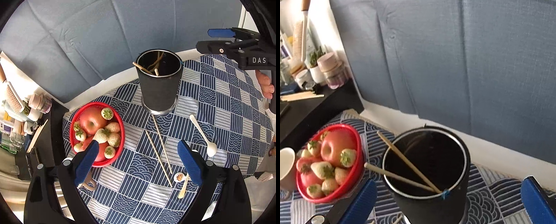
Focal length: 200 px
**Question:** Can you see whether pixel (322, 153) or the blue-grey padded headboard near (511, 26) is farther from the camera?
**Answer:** pixel (322, 153)

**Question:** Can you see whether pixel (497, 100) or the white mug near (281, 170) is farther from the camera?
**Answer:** the white mug near (281, 170)

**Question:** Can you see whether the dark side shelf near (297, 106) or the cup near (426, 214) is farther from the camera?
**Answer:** the dark side shelf

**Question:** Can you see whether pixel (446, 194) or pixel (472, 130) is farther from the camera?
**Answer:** pixel (472, 130)

